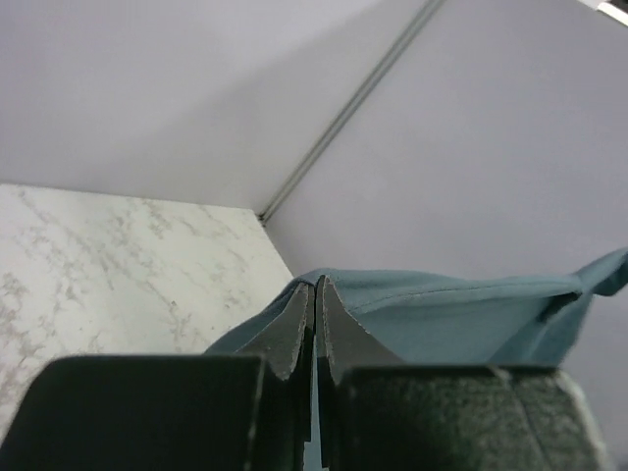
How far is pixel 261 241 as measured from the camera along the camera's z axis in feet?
3.788

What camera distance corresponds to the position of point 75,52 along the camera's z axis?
629mm

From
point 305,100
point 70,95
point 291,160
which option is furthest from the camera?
point 291,160

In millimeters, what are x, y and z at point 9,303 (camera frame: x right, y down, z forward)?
(-486, 104, 595)

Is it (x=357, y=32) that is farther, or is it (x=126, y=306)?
(x=357, y=32)

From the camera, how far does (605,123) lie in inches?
30.09

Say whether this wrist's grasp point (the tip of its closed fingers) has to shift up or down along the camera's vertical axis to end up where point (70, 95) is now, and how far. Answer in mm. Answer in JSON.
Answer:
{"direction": "up", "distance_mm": 271}

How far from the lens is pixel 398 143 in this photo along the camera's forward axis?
1027mm

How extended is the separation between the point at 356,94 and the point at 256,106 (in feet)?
1.013

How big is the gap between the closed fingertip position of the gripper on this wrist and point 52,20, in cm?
68.6

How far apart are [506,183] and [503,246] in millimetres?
143

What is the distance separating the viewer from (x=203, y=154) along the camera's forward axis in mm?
956

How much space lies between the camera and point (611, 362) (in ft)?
2.430

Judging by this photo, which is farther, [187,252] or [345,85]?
[345,85]

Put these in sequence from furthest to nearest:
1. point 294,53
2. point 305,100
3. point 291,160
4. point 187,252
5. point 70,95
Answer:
point 291,160, point 305,100, point 187,252, point 294,53, point 70,95

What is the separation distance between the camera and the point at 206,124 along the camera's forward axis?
35.02 inches

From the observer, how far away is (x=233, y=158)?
1.022m

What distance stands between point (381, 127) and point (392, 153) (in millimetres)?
85

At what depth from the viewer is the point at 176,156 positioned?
36.04 inches

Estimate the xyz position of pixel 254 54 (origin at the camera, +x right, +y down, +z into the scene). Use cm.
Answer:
(-13.8, -39.0, 81.5)

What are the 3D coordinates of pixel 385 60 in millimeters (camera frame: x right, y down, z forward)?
(177, -477, 1030)

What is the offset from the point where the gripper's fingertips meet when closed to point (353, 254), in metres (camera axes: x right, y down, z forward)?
(0.099, 0.031, 0.948)

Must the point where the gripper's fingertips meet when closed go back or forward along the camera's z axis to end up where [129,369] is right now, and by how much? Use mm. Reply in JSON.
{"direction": "back", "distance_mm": 116}

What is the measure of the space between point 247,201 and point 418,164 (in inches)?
20.89

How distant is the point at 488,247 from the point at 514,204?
0.370ft

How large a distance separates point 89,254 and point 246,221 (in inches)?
19.58
